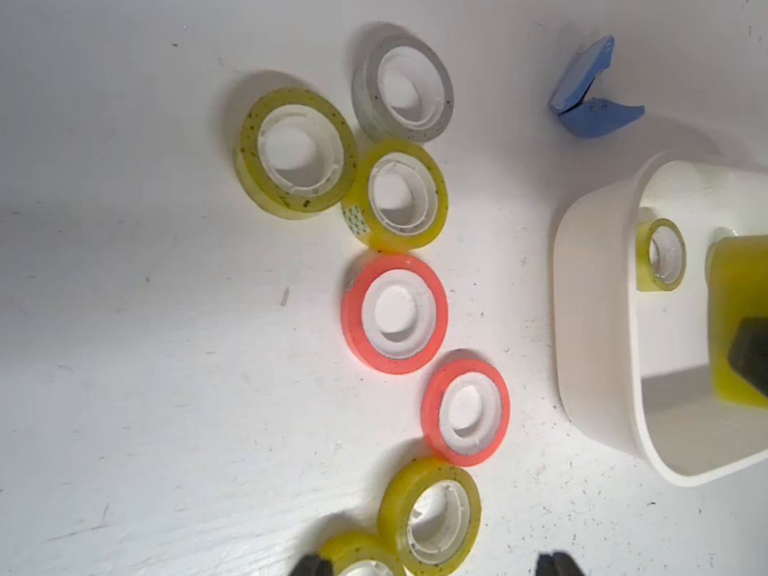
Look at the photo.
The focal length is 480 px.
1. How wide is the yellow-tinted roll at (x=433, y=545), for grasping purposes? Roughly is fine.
approximately 2 in
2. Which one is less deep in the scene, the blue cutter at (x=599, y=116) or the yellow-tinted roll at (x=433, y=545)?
the yellow-tinted roll
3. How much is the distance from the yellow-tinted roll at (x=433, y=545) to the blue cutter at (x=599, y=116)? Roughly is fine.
approximately 9 in
